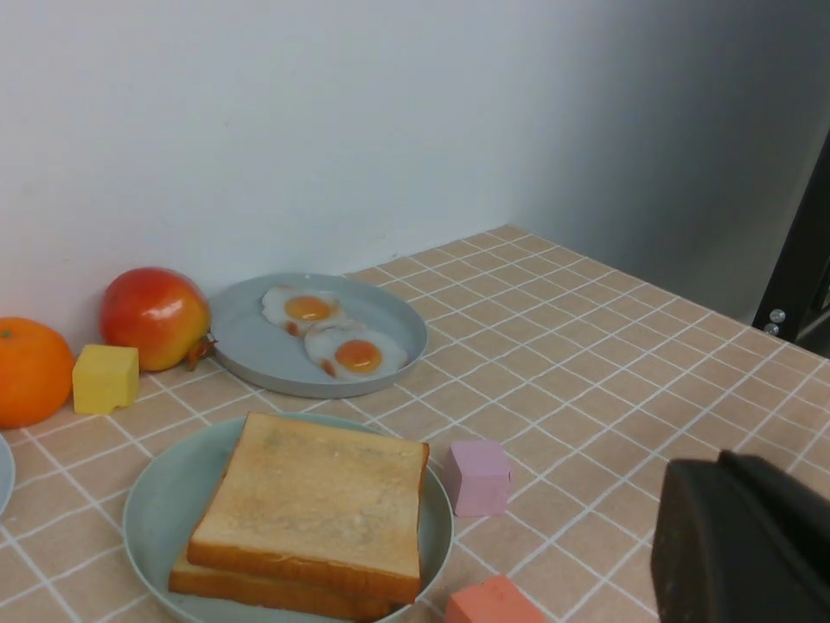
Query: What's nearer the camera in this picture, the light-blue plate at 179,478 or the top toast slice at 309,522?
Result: the top toast slice
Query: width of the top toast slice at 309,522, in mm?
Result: 116 mm
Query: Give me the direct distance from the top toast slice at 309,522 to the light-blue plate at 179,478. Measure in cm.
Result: 11.9 cm
